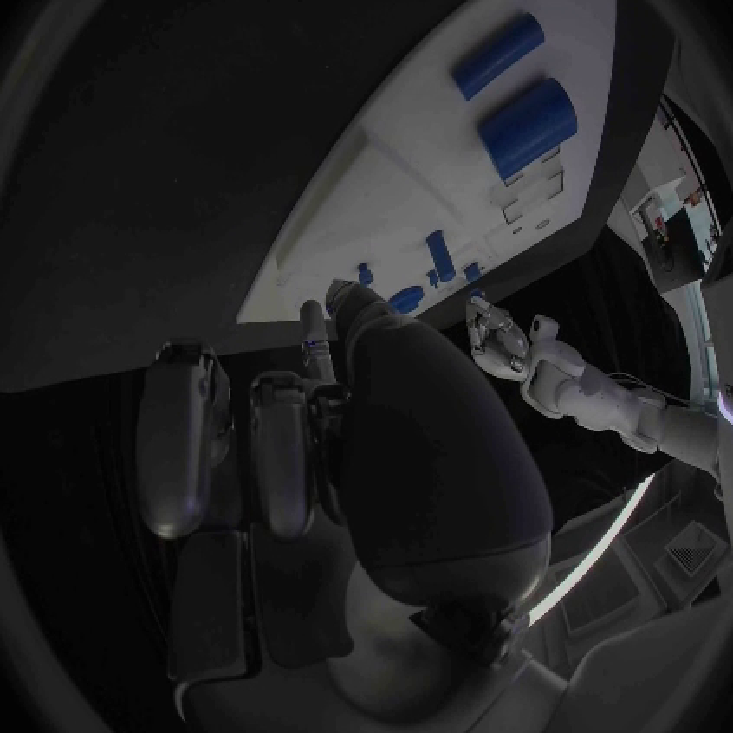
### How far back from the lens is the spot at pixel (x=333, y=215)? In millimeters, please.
139 millimeters

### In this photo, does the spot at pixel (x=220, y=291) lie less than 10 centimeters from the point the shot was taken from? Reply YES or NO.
NO

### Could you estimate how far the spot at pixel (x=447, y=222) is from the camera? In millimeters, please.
190 millimeters

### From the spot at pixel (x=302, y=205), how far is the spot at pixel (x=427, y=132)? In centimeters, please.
8.9 centimeters

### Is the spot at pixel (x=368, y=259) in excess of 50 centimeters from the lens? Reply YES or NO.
NO

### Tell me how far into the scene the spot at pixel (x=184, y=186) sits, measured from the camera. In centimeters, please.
9.4 centimeters

